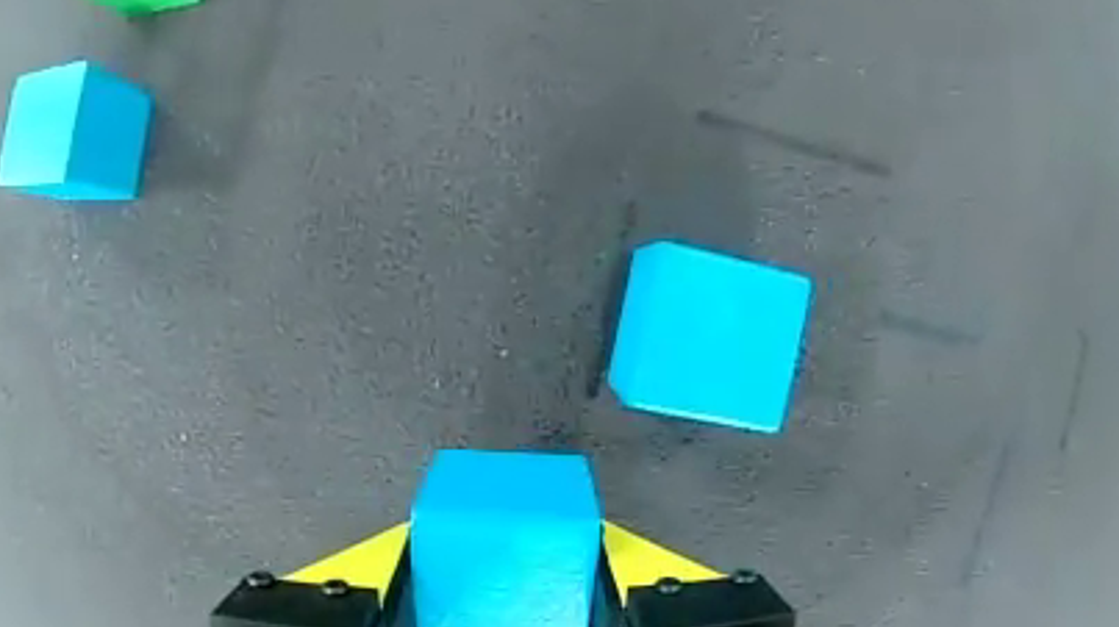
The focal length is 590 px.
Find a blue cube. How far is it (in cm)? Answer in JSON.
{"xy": [712, 323], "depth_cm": 9.8}
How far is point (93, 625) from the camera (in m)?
0.137
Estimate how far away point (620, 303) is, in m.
0.127
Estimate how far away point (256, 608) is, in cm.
6.3
